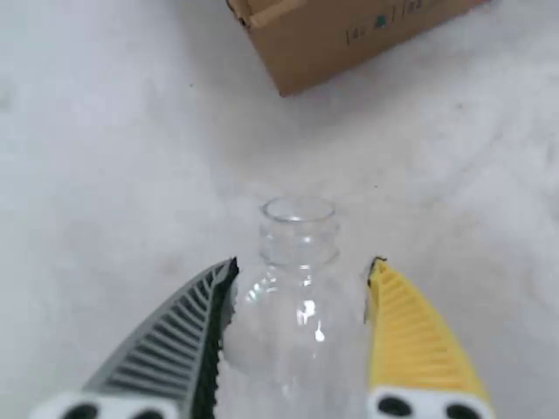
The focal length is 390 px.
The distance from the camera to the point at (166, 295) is 17.7 cm.
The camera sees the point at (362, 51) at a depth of 16.9 cm.
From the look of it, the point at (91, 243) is 18.9 cm from the camera.
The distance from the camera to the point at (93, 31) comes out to 21.0 cm.
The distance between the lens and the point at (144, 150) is 19.1 cm.
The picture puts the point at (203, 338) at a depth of 9.3 cm.
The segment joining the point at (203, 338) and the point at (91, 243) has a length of 12.0 cm.
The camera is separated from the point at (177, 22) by 19.9 cm.
